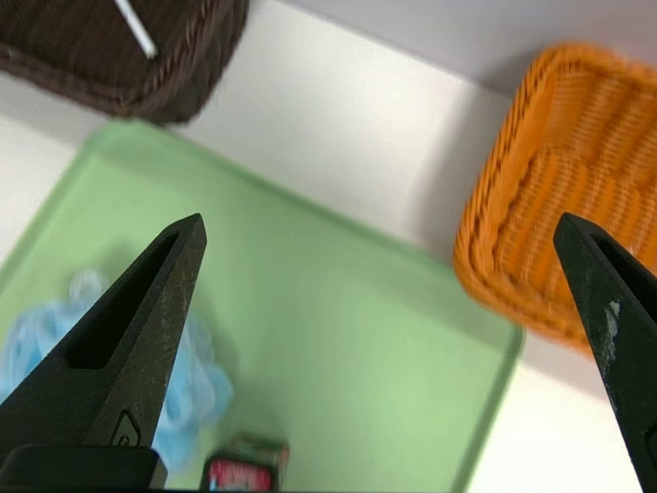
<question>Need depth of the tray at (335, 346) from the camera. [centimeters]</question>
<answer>35.0</answer>
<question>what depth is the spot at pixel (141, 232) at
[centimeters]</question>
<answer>37.4</answer>
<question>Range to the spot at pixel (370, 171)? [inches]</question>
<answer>15.4</answer>
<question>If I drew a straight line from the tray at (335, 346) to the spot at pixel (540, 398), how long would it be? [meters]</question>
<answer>0.158</answer>
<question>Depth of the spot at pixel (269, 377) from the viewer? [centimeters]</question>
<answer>34.5</answer>
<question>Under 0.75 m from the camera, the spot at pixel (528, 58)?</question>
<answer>yes</answer>
